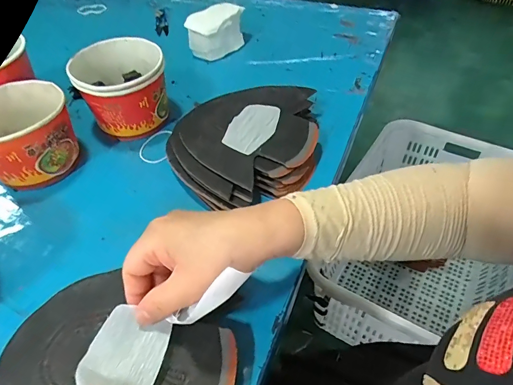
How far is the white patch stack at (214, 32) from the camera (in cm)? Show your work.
Edge pixels: (183, 26), (240, 26)
True size ≈ 9.5 cm
Size in the image = 240 − 183 = 57 px
Focal length ≈ 360 px
Depth = focal length × true size ÷ size in the image = 360 × 9.5 ÷ 57 = 60.0 cm
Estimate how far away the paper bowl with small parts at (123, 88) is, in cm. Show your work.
Edge pixels: (66, 74), (164, 74)
True size ≈ 13.1 cm
Size in the image = 164 − 66 = 98 px
Depth = focal length × true size ÷ size in the image = 360 × 13.1 ÷ 98 = 48.1 cm
